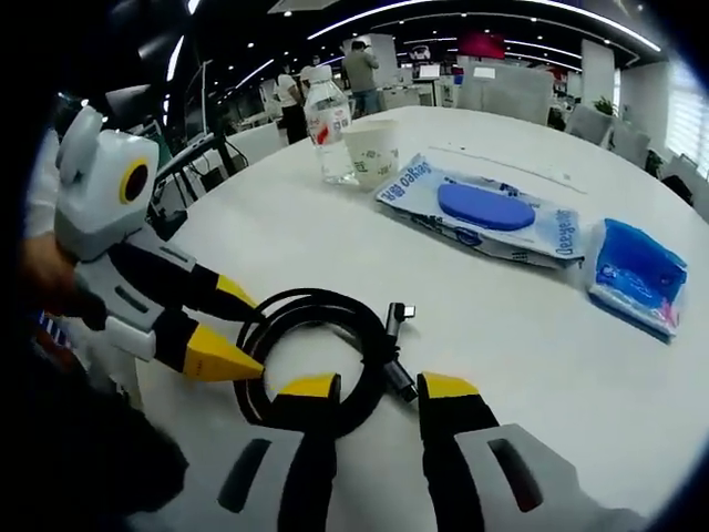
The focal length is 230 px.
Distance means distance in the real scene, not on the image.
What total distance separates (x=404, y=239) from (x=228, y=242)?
24.3 cm

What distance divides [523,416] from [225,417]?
212mm

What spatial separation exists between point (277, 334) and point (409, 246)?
0.475 ft

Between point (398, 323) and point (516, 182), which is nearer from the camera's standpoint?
point (398, 323)

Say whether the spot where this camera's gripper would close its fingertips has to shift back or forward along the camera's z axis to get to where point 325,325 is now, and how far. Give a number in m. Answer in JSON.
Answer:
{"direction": "forward", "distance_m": 0.050}

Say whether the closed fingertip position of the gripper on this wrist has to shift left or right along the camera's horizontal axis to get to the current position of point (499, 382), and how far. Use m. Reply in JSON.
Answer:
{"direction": "right", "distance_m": 0.073}

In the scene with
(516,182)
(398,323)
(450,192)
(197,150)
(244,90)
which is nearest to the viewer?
(398,323)

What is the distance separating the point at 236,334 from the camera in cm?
18.1

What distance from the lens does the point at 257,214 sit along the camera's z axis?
0.325 m

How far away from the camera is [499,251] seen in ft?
0.625

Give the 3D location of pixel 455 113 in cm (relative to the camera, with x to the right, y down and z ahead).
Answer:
(33.3, -61.7, 73.1)

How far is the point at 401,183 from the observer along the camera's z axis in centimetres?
28.3

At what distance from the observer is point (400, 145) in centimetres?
45.0

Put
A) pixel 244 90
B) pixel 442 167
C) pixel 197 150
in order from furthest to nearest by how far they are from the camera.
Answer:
pixel 244 90 → pixel 197 150 → pixel 442 167

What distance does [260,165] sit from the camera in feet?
1.738

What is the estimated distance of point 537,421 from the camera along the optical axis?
0.325ft

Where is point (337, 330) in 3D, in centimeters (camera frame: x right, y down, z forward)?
(-2.6, 4.6, 17.3)

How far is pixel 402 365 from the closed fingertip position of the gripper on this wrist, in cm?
2.4

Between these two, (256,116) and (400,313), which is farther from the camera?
(256,116)

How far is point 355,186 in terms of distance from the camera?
1.088 ft

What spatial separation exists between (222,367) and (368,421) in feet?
0.307

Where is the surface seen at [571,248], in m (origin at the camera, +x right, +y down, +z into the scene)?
(0.184, -0.019, 0.157)

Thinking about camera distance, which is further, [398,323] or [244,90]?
[244,90]

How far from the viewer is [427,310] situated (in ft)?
0.572

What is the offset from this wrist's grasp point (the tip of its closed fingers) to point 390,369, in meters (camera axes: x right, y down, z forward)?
(0.000, 0.006, 0.006)

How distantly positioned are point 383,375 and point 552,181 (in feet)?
1.366

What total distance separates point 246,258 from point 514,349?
0.286m
